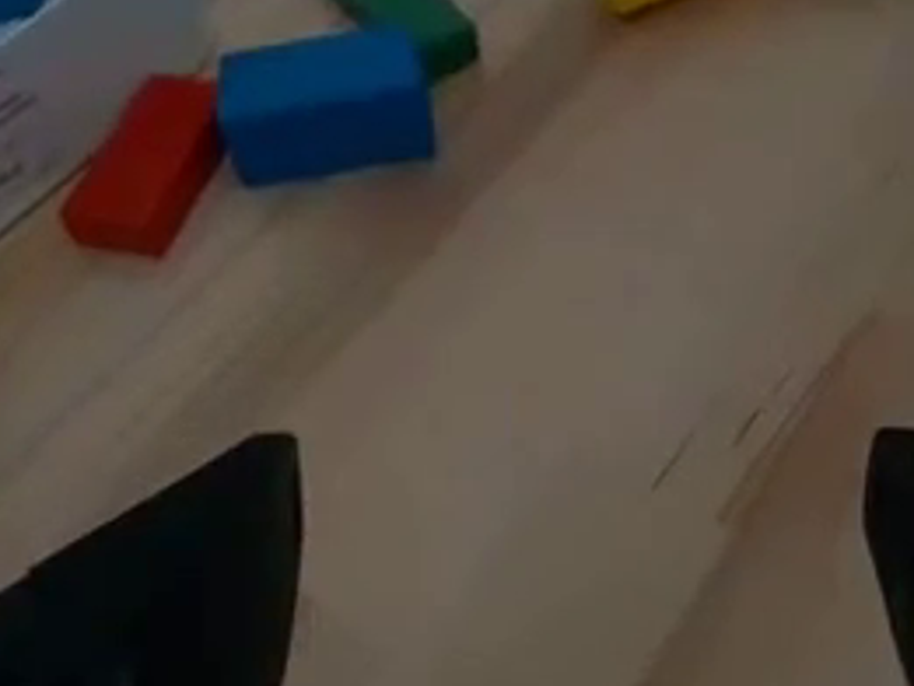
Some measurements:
Looking through the camera, the red bar block located at column 127, row 201 is about 13 inches away.
